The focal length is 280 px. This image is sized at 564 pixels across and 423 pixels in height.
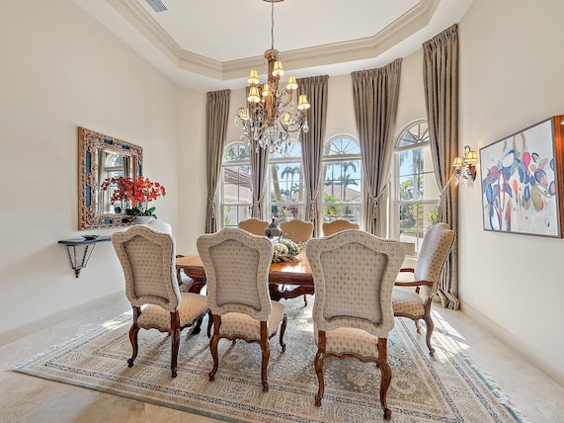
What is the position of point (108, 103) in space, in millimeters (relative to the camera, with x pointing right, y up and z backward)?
(-2413, 1496, -3740)

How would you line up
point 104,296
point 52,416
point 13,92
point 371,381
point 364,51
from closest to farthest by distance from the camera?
point 52,416
point 371,381
point 13,92
point 104,296
point 364,51

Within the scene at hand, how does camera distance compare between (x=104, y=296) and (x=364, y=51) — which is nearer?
(x=104, y=296)

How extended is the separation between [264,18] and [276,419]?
4467 millimetres

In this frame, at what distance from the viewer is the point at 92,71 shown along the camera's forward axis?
3.51 m

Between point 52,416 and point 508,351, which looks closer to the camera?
point 52,416

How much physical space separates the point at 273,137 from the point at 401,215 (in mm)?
2754

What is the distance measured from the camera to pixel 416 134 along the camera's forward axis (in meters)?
4.56

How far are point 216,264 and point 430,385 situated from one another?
179 cm

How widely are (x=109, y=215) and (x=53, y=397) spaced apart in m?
2.35

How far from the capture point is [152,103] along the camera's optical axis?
4.66 metres

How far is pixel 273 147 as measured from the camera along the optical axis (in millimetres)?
3463

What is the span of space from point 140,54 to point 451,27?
4.53 meters

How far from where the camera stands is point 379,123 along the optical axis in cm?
468

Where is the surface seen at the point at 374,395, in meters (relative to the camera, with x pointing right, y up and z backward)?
(0.64, -1.27, -1.96)

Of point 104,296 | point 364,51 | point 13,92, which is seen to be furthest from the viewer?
point 364,51

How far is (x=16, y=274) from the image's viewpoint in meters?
2.64

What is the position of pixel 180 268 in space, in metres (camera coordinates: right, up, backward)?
(-0.98, -0.54, -2.62)

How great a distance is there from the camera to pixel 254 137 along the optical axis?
3.33 m

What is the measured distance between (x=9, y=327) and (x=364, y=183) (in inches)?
194

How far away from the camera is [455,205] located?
3794 mm

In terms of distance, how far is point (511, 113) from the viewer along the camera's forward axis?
9.09ft

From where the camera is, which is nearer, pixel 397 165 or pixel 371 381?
pixel 371 381
